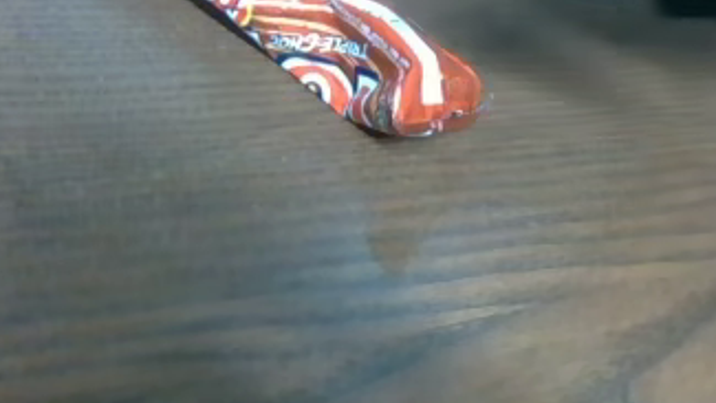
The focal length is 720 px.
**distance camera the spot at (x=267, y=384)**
19.5 cm

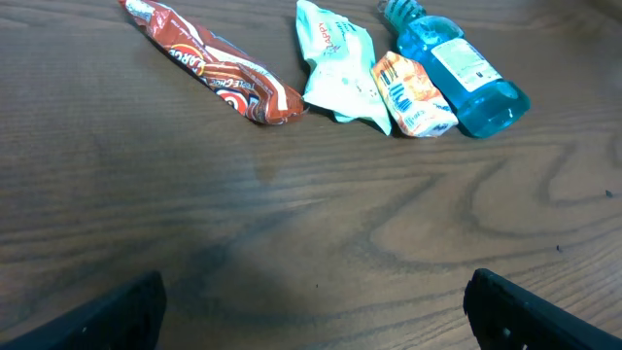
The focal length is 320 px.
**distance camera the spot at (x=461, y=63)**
29.2 cm

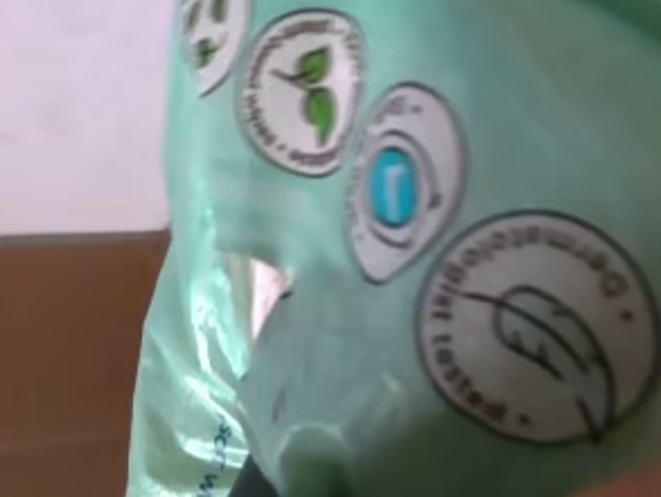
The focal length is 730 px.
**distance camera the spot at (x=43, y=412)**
77.5 cm

